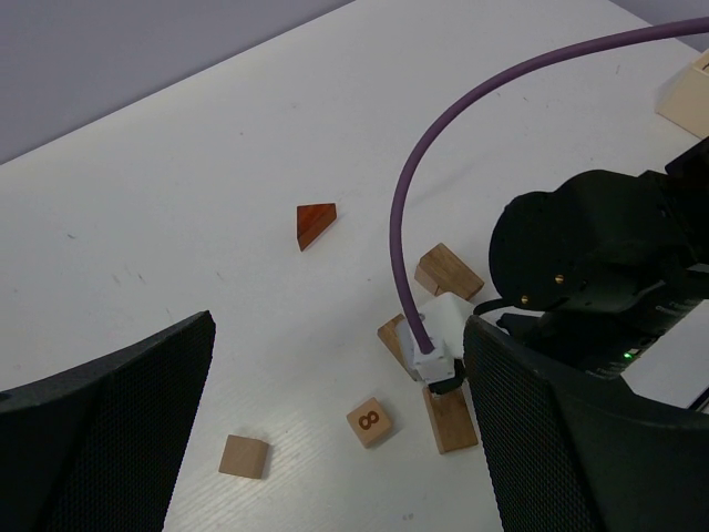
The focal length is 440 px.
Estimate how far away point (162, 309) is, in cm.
45.6
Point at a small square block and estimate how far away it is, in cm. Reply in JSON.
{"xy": [368, 420], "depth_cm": 37.1}
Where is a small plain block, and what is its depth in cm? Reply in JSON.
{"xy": [245, 454], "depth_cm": 36.2}
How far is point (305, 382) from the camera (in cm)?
41.7
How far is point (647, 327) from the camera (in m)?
0.234
